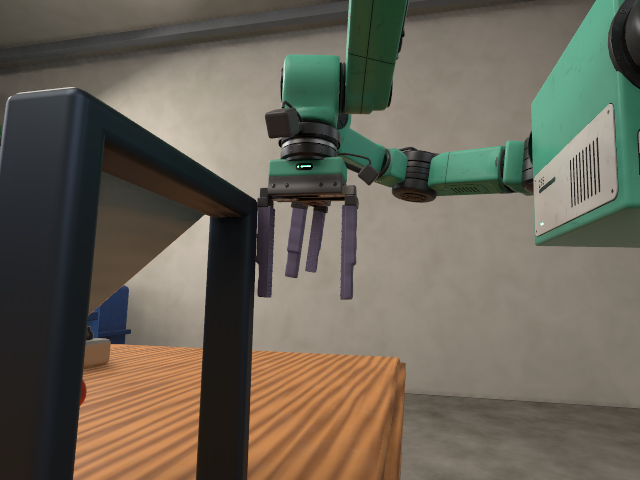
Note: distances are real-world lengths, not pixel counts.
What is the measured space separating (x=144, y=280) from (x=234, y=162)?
1.877 metres

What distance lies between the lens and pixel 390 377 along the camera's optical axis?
114.9cm

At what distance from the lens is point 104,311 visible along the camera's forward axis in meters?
4.354

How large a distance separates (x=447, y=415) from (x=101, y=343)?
10.277 ft

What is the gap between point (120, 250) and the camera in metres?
0.372

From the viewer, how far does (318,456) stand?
572mm

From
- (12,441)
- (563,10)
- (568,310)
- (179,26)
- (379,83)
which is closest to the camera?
(12,441)

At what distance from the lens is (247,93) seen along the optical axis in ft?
17.096

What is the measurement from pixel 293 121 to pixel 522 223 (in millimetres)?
4473

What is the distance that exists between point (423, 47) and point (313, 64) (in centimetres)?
498.0

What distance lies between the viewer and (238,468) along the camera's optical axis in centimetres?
39.9

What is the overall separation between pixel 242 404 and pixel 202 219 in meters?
4.912

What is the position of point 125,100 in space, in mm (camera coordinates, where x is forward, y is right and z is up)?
(5602, -2674, 1918)

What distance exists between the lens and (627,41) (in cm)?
33.0

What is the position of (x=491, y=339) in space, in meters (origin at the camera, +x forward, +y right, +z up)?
(4.203, 1.769, -1.026)

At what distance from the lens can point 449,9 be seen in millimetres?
4760

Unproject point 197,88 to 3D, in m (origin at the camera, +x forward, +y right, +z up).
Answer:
(5.381, -1.618, 2.001)

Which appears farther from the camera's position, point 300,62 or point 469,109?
point 469,109

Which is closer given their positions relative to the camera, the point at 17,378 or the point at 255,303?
the point at 17,378

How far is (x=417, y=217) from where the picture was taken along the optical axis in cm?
453.6

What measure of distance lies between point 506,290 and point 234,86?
4.077 metres

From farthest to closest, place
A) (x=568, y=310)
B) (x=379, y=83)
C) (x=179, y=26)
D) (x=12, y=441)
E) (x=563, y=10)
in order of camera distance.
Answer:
(x=179, y=26) > (x=563, y=10) > (x=568, y=310) > (x=379, y=83) > (x=12, y=441)
